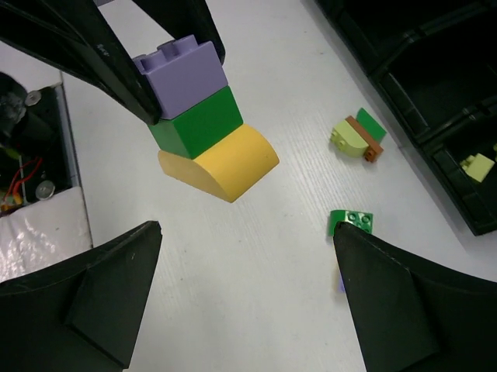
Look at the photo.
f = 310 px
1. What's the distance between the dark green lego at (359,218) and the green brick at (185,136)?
about 28.6 cm
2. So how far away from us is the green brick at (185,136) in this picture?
about 12.6 cm
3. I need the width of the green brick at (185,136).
about 1.8 cm
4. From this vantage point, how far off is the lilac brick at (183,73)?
about 11.9 cm
